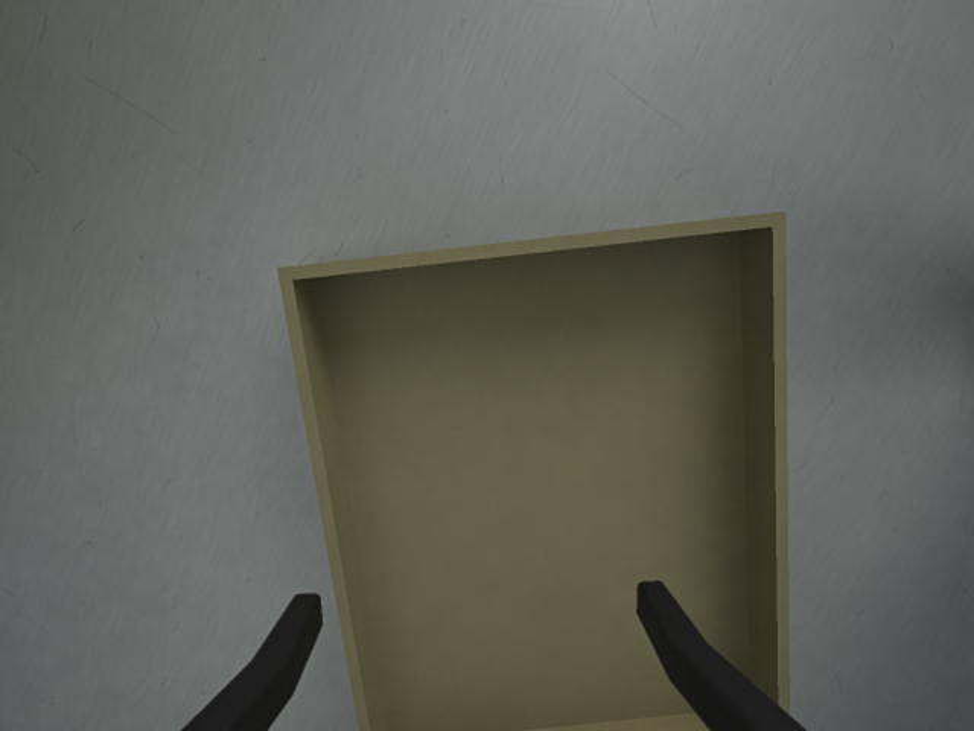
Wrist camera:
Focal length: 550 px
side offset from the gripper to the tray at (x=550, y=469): Right 3.6 cm
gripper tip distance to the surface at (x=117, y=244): 23.0 cm
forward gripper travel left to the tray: 12.3 cm
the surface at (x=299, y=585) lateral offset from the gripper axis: Left 9.1 cm
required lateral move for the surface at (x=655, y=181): Right
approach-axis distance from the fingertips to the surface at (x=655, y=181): 12.4 cm
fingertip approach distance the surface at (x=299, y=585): 12.9 cm
